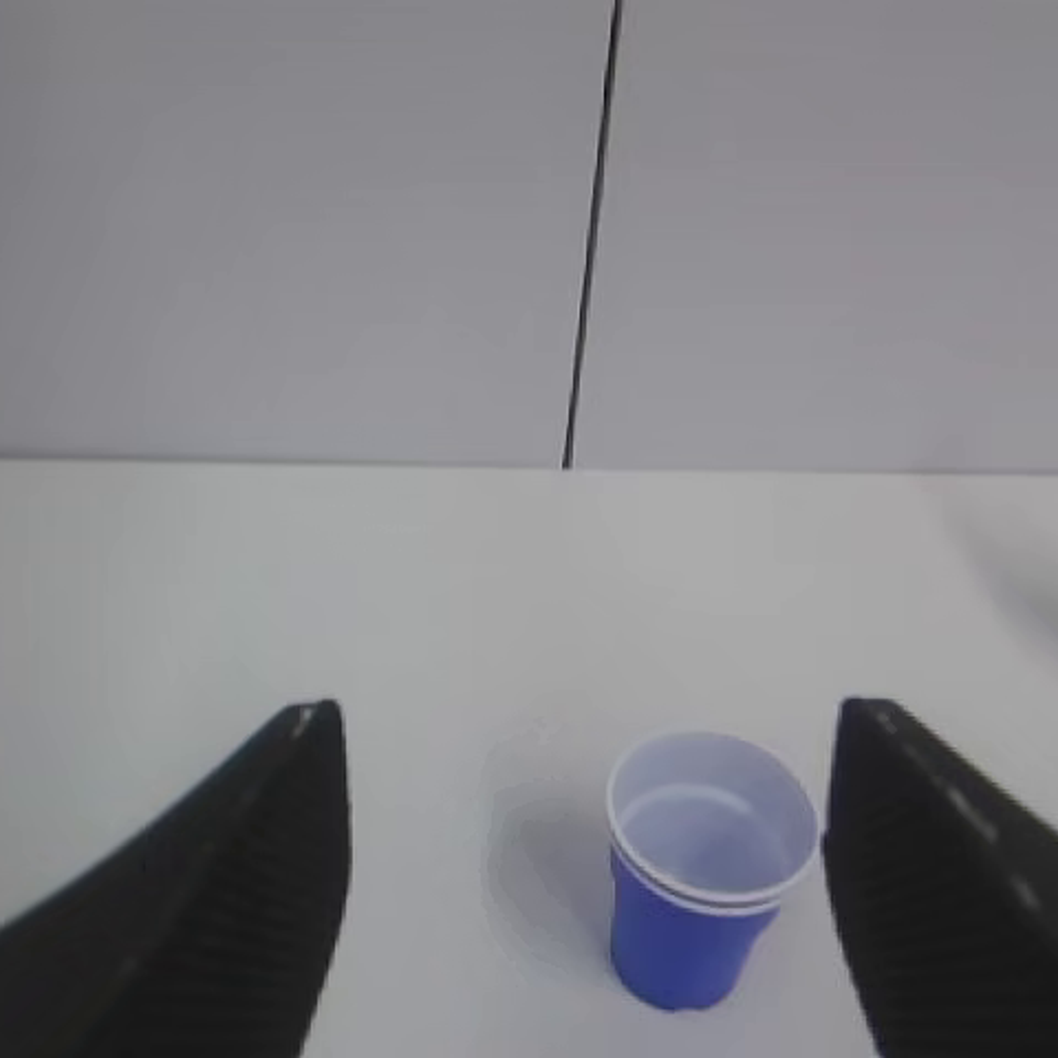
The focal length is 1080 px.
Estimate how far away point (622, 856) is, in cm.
35.5
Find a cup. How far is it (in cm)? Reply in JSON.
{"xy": [704, 900], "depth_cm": 33.7}
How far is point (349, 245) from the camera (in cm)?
58.9
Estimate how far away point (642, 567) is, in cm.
60.4
